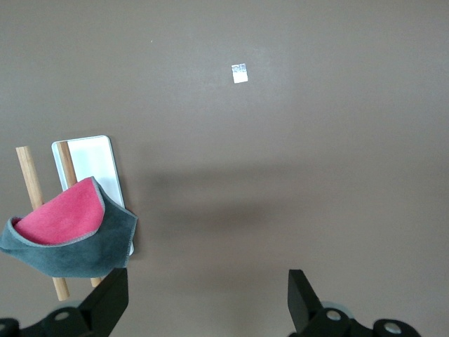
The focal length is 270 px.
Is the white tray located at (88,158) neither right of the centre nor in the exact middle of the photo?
yes
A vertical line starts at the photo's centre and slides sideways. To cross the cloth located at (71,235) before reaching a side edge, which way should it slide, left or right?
left
